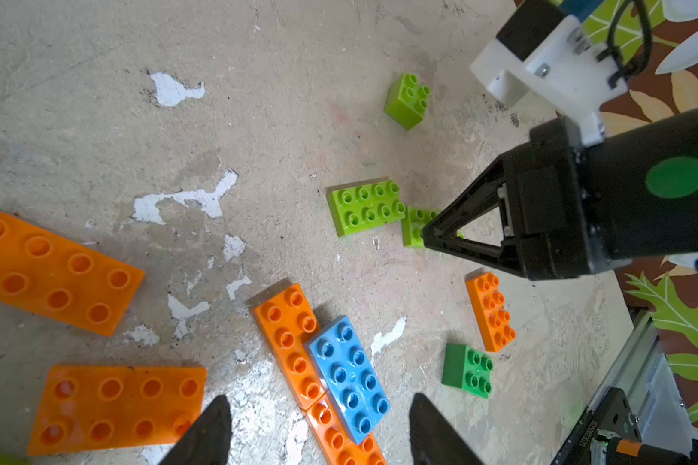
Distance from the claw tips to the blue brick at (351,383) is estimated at 4in.
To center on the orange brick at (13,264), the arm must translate left.
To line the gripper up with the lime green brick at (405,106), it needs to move 3in right.
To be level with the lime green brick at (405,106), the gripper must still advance 9in.
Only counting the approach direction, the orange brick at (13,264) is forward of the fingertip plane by 2in.
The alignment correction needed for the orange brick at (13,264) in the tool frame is 5in left and 1in up.
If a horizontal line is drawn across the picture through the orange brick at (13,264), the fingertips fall below it.
